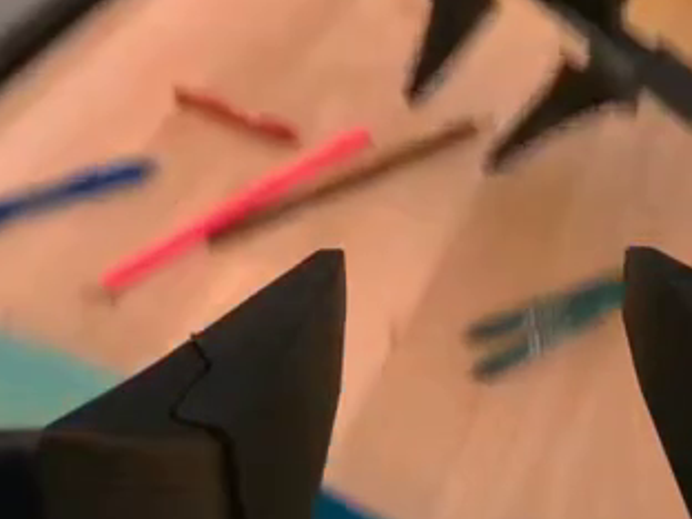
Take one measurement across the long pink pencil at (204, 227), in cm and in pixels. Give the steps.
Real size ≈ 15.9 cm
Opposite edges: (104, 287), (367, 131)
Size in pixels = sqrt((367 - 104)^2 + (287 - 131)^2) = 306 px
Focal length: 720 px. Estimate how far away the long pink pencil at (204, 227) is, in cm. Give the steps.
Distance from the camera = focal length * real size / size in pixels = 720 * 15.9 / 306 = 37.4 cm
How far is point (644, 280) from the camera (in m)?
0.097
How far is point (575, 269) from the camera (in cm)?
35.4
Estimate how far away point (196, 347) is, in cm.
7.3
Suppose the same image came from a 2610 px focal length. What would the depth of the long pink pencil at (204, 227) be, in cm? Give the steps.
Distance from the camera = focal length * real size / size in pixels = 2610 * 15.9 / 306 = 135.6 cm
